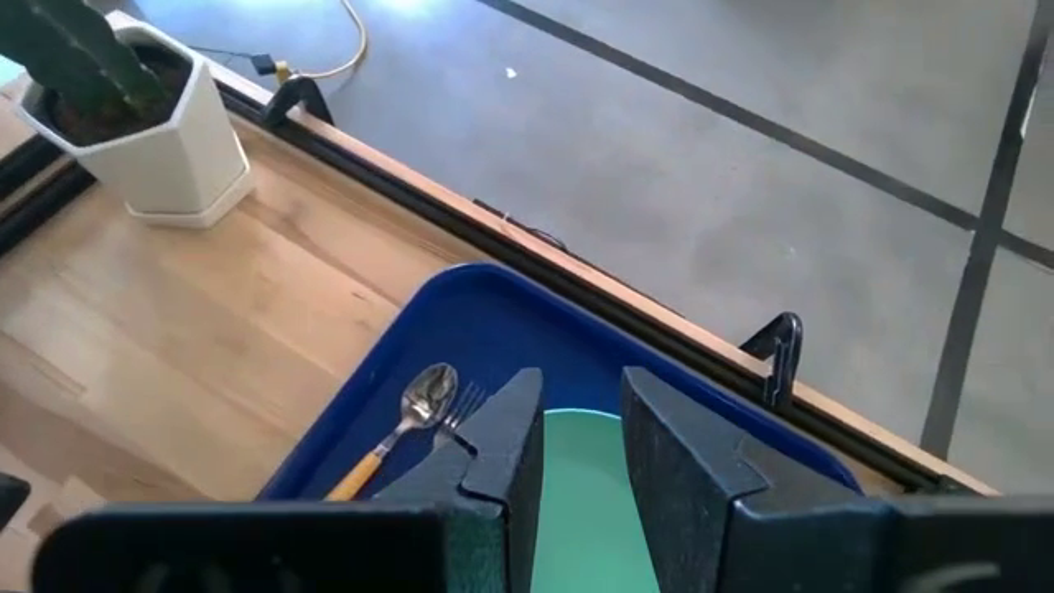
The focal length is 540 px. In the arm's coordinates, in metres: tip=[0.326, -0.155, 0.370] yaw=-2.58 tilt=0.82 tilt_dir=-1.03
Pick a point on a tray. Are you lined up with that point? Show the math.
Tray: at (485, 322)
Where the gripper would land if it went straight down: (538, 521)
Gap right in the image ≈ -0.051 m
Gap up in the image ≈ 0.180 m
Image right, in the arm's axes = (cos(yaw), sin(yaw)) = (cos(-2.58), sin(-2.58)) = (-0.846, -0.533)
Image up, in the arm's axes = (-sin(yaw), cos(yaw)) = (0.533, -0.846)
Move = gap right × image right + gap up × image up = -0.051 × (-0.846, -0.533) + 0.180 × (0.533, -0.846) = (0.139, -0.125) m
Target = tip + move = (0.326, -0.155) + (0.139, -0.125) = (0.465, -0.280) m
Length of the move = √(0.139² + (-0.125)²) = 0.187 m
Lined up (within 0.02 m)? 0.187 ≥ 0.02, so no
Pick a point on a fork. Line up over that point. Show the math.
Fork: at (473, 389)
Where the gripper would land if it went straight down: (538, 521)
Gap right in the image ≈ -0.060 m
Gap up in the image ≈ 0.112 m
Image right, in the arm's axes = (cos(yaw), sin(yaw)) = (cos(-2.58), sin(-2.58)) = (-0.846, -0.533)
Image up, in the arm's axes = (-sin(yaw), cos(yaw)) = (0.533, -0.846)
Move = gap right × image right + gap up × image up = -0.060 × (-0.846, -0.533) + 0.112 × (0.533, -0.846) = (0.110, -0.063) m
Target = tip + move = (0.326, -0.155) + (0.110, -0.063) = (0.436, -0.218) m
Length of the move = √(0.110² + (-0.063)²) = 0.127 m
Lined up before the move (within 0.02 m)? 0.127 ≥ 0.02, so no
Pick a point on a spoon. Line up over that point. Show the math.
Spoon: at (425, 396)
Where the gripper would land if it went straight down: (538, 521)
Gap right in the image ≈ -0.100 m
Gap up in the image ≈ 0.102 m
Image right, in the arm's axes = (cos(yaw), sin(yaw)) = (cos(-2.58), sin(-2.58)) = (-0.846, -0.533)
Image up, in the arm's axes = (-sin(yaw), cos(yaw)) = (0.533, -0.846)
Move = gap right × image right + gap up × image up = -0.100 × (-0.846, -0.533) + 0.102 × (0.533, -0.846) = (0.139, -0.033) m
Target = tip + move = (0.326, -0.155) + (0.139, -0.033) = (0.465, -0.188) m
Length of the move = √(0.139² + (-0.033)²) = 0.143 m
Lined up before the move (within 0.02 m)? 0.143 ≥ 0.02, so no
